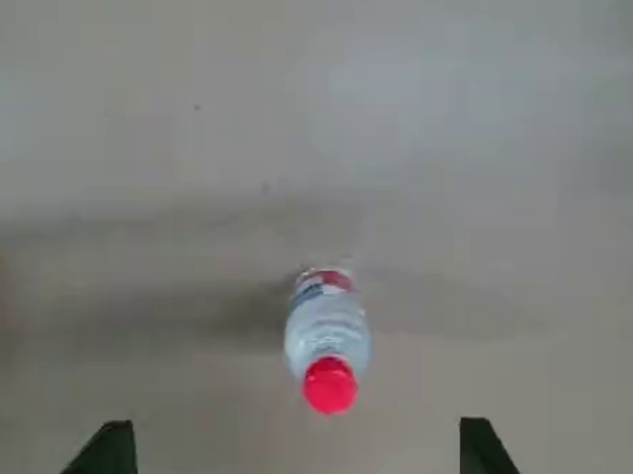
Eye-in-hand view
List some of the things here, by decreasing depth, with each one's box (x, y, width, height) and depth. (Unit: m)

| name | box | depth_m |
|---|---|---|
| clear plastic bottle | [284, 267, 86, 149] | 0.383 |
| pink object | [302, 356, 56, 60] | 0.351 |

